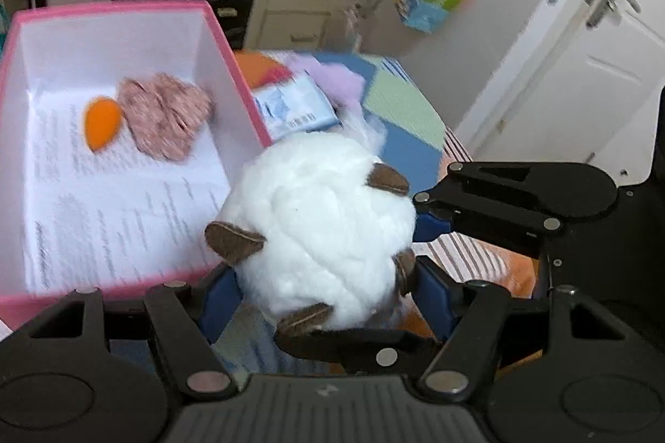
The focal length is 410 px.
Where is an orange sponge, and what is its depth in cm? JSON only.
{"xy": [103, 114], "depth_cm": 33.5}
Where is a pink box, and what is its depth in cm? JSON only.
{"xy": [118, 220], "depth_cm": 30.8}
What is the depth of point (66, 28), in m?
0.314
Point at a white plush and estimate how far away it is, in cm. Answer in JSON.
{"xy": [333, 232], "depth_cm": 13.0}
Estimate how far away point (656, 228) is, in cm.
11.9
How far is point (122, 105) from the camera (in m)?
0.358
